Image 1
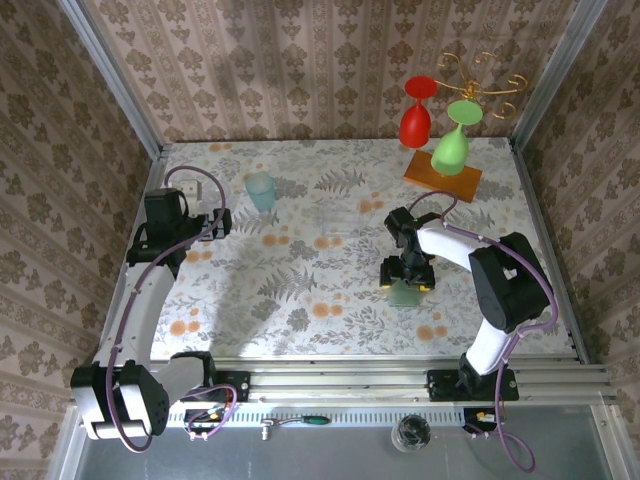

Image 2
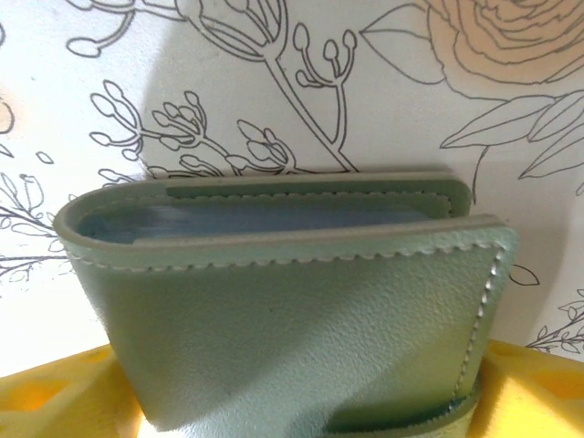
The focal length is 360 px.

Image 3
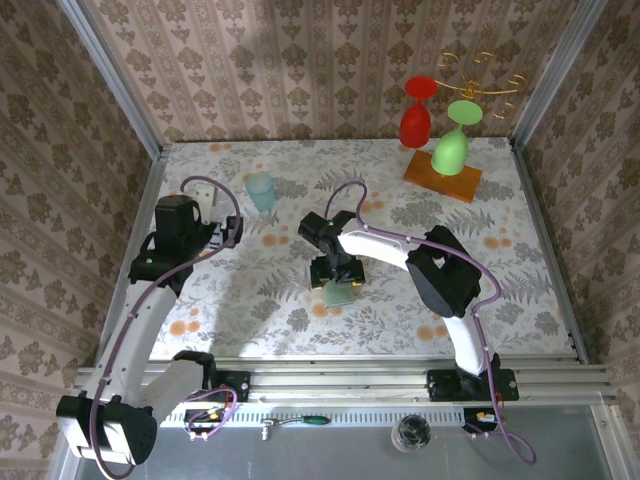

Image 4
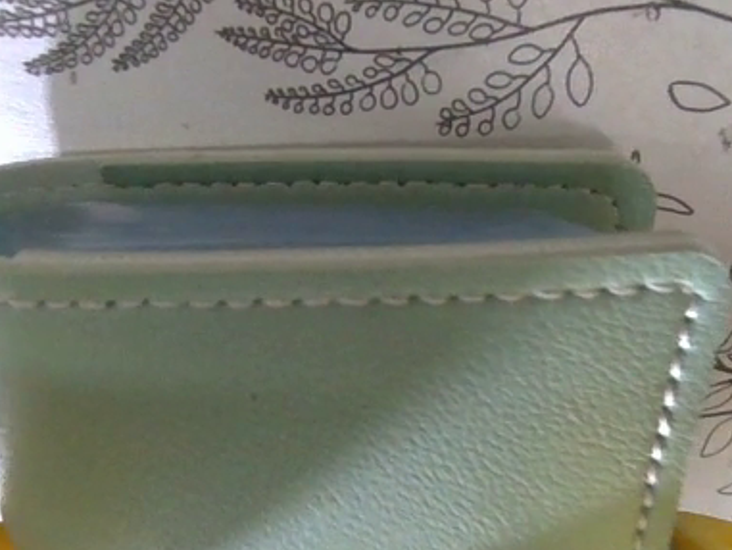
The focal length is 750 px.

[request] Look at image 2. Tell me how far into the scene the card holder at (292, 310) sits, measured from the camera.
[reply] It's roughly 0.058 metres from the lens.
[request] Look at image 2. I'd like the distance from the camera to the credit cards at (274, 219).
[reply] Approximately 0.071 metres.
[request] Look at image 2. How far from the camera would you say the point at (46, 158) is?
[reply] Somewhere near 0.070 metres.
